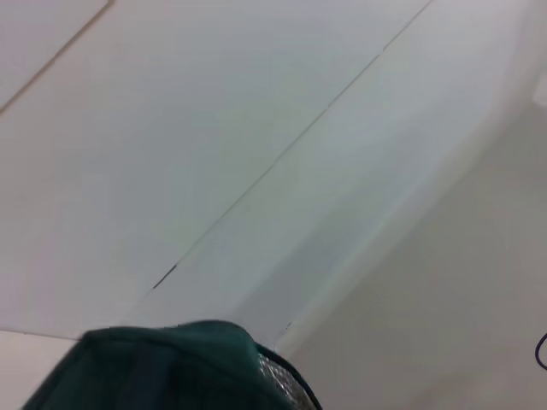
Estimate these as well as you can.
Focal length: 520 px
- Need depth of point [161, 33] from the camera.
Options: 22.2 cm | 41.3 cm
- 41.3 cm
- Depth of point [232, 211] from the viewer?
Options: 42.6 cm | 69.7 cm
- 69.7 cm
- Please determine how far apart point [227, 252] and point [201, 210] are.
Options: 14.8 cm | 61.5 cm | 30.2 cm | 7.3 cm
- 14.8 cm
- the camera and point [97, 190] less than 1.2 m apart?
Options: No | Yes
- Yes
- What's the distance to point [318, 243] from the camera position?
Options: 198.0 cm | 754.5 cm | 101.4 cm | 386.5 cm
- 101.4 cm
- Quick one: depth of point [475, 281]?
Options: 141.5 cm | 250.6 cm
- 141.5 cm
